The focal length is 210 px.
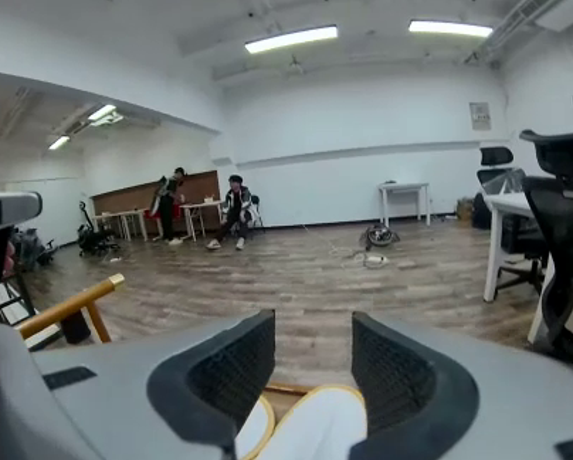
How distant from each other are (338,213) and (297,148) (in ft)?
4.855

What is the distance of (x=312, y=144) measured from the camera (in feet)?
12.422

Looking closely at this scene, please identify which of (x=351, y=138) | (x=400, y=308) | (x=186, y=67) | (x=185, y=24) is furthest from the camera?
(x=351, y=138)

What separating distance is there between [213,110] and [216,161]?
3.310 feet

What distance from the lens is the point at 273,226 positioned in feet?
14.615

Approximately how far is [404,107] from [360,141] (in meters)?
1.054

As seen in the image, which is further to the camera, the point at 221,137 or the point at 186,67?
the point at 221,137

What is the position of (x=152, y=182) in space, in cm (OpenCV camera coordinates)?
(-339.4, -113.2, 497.2)

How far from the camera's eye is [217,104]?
3.670 meters

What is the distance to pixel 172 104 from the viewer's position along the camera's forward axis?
261.9 cm

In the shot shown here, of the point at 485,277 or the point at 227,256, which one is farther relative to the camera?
the point at 227,256

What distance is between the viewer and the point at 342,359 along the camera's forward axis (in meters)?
1.066

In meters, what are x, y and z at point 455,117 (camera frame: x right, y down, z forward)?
(3.091, -2.045, 2.926)

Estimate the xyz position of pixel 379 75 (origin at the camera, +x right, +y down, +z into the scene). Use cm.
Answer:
(164.4, -279.4, 311.6)

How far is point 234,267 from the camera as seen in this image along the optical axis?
2664 mm

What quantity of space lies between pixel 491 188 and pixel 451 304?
37.85 inches

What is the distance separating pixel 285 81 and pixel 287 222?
277.6 cm

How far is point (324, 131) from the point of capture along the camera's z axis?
12.023 ft

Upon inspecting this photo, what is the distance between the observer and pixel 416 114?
313.6cm

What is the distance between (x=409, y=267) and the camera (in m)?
1.928

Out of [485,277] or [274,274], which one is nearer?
[485,277]

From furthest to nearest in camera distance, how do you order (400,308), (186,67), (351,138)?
(351,138), (186,67), (400,308)

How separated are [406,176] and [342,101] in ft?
6.032
